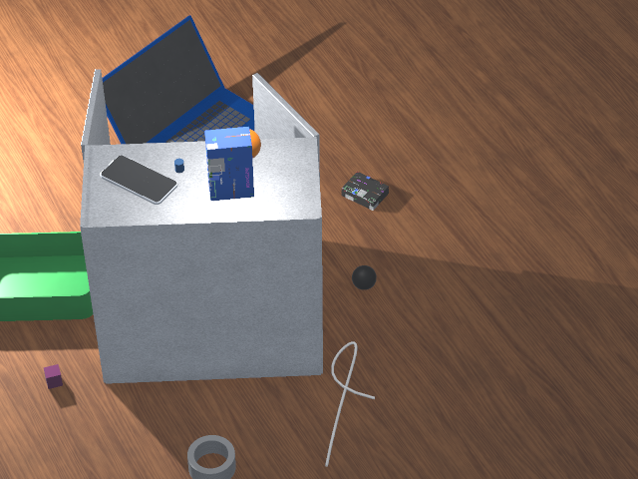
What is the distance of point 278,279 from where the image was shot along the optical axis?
154.96 inches

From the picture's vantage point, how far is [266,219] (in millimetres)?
3800

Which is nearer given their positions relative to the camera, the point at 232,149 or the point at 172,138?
the point at 232,149

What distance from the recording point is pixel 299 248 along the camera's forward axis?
386.6cm

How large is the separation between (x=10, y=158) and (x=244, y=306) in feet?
3.279

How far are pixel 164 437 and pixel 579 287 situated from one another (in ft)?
3.519

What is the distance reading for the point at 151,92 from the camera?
468.4cm

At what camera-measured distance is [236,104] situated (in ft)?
15.731

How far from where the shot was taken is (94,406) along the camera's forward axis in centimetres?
412.8

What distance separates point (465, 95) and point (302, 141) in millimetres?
985

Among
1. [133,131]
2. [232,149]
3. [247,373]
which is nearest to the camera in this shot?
[232,149]

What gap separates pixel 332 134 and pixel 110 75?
1.968 ft

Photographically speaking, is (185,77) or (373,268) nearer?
(373,268)

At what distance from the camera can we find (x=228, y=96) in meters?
4.816

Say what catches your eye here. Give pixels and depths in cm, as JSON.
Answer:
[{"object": "ball", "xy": [364, 277], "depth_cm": 432.0}]

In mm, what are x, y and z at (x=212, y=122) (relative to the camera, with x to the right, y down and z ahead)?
(-279, -308, 4747)

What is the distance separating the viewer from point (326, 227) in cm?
450.6

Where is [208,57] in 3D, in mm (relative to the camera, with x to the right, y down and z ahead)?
(-293, -484, 4799)
